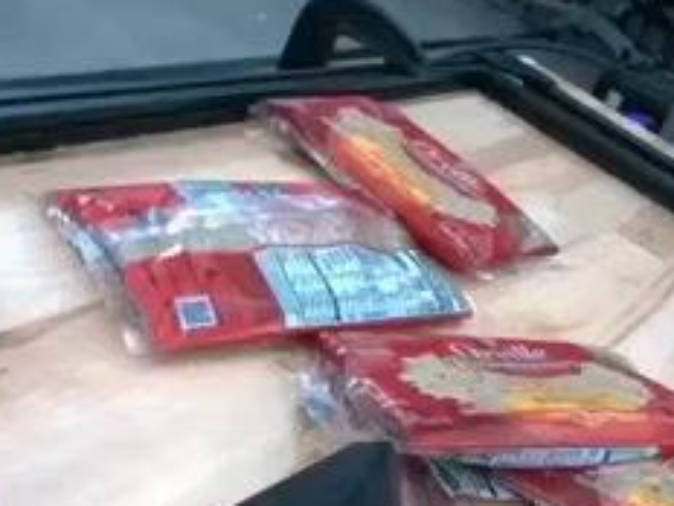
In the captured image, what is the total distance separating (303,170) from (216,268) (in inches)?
6.33

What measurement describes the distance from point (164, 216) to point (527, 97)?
453 millimetres

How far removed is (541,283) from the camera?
53.1 centimetres

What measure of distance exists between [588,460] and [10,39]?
2.553 metres

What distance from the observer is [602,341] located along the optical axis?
494 millimetres

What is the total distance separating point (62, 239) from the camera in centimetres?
40.7

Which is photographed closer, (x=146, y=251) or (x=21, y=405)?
(x=21, y=405)

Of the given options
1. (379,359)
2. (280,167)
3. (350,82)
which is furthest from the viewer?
(350,82)

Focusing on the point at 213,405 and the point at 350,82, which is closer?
the point at 213,405

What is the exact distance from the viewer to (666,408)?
0.381 metres

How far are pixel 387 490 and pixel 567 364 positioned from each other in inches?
12.75

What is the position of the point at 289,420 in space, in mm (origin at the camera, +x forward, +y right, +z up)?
(355, -16, -61)

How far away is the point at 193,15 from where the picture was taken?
3.275 meters

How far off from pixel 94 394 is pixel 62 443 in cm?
2.6

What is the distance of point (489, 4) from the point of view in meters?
4.656

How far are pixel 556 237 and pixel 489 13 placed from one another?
13.707 ft

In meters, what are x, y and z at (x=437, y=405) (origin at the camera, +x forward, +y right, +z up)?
(0.345, 0.037, -0.056)

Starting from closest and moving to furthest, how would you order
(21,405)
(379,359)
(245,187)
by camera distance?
(21,405), (379,359), (245,187)

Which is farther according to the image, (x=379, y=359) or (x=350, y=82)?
(x=350, y=82)

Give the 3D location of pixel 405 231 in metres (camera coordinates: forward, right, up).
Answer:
(0.488, 0.036, 0.011)

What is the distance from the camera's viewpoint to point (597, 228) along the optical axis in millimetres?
636

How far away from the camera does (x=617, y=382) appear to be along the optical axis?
397 millimetres

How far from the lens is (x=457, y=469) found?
32.9cm
